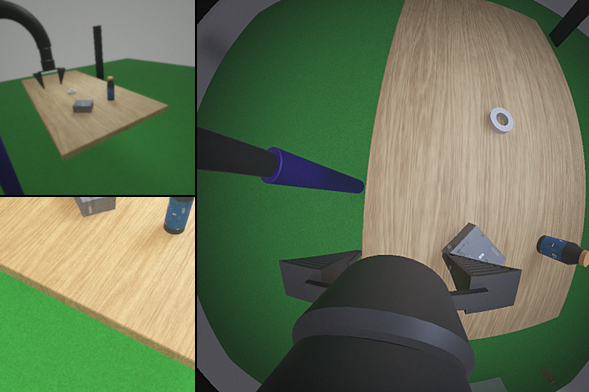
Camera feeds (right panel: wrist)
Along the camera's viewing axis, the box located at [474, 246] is 26.7 cm out.
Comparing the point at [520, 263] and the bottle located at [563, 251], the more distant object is the point at [520, 263].
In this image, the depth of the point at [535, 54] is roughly 28.8 cm.
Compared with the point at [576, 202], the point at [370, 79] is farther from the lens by 81.7 cm.
